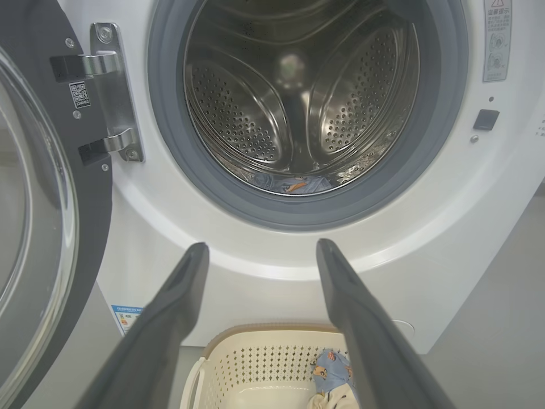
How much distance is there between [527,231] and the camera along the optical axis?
977 mm

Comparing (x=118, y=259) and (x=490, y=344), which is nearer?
(x=118, y=259)

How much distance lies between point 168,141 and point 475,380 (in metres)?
0.689

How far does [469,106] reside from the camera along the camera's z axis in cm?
30.6

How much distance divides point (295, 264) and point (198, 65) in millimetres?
292

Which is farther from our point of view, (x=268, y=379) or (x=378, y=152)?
(x=268, y=379)

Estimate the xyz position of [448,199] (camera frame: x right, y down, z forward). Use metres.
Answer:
(0.229, -0.006, 0.361)

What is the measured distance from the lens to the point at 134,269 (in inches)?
15.99

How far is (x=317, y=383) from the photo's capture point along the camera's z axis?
44.3 cm

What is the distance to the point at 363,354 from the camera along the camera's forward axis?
0.063 meters

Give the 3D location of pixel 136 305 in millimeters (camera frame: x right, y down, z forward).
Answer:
(-226, 168, 448)

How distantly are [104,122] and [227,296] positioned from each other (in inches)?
11.66

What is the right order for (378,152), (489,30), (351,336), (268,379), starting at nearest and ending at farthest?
1. (351,336)
2. (489,30)
3. (378,152)
4. (268,379)

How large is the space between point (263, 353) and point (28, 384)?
1.160ft

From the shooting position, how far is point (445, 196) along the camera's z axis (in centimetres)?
36.0

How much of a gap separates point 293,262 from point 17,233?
320 millimetres

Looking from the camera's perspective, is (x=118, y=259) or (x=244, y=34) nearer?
(x=244, y=34)

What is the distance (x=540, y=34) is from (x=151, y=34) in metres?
0.374

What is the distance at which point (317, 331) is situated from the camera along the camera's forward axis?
1.451ft

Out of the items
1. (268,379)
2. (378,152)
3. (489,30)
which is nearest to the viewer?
(489,30)

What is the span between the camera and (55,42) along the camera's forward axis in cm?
21.6

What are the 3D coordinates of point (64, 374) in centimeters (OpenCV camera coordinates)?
(-37.8, 30.8, 47.1)

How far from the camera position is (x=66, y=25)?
22.3cm
